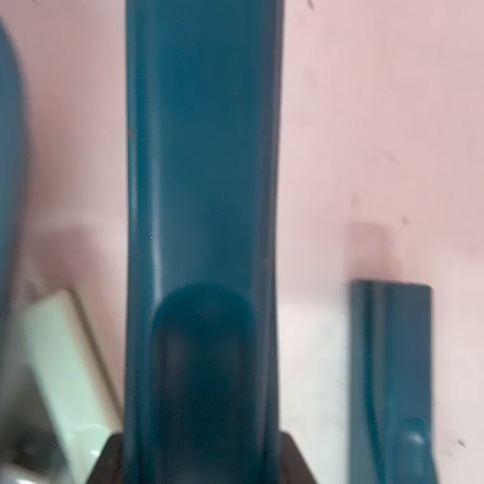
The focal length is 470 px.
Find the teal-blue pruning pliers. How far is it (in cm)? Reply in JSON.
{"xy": [200, 139], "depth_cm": 6.9}
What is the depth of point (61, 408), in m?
0.169
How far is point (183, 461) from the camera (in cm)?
7.2
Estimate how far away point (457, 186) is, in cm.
22.8
